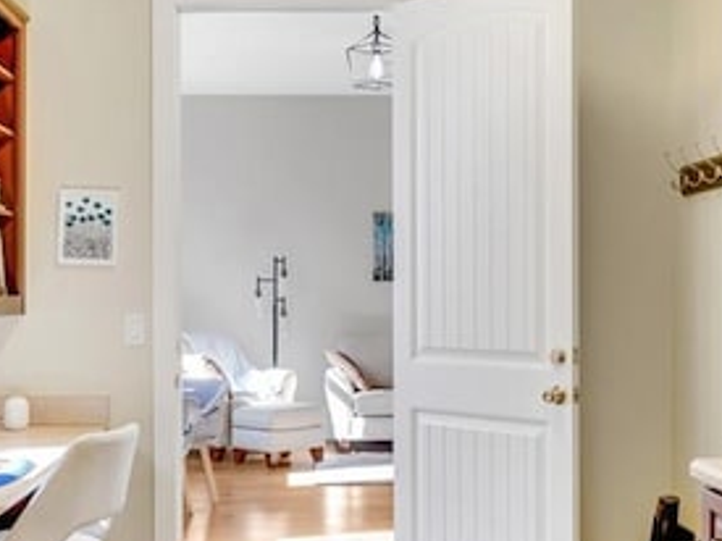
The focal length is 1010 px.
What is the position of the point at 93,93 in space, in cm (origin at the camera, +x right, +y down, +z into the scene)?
(-105, -69, 393)

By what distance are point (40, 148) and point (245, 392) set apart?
405cm

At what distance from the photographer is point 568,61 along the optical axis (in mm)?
3470

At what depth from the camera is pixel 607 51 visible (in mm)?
4025

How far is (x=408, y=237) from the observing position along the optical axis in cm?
391

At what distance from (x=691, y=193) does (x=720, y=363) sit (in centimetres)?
66

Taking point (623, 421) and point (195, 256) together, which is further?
point (195, 256)

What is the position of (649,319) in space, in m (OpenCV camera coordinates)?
(1.13, 0.19, 4.01)

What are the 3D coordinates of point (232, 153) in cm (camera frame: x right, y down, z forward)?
(-108, -97, 842)

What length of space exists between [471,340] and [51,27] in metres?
2.03

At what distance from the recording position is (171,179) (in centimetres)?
393

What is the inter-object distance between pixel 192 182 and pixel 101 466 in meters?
5.78

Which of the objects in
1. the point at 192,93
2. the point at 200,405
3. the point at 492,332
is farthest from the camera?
the point at 192,93

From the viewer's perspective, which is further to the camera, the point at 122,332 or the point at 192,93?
the point at 192,93

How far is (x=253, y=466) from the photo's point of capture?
726 cm

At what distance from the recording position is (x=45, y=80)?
3.92 m

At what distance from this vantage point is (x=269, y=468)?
7132 millimetres

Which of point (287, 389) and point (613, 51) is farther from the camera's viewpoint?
point (287, 389)

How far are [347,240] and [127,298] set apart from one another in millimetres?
4606

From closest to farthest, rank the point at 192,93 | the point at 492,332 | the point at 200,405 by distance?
the point at 492,332
the point at 200,405
the point at 192,93

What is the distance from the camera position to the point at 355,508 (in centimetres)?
582

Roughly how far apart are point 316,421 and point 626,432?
12.0 feet

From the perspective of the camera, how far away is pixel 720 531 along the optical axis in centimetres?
224
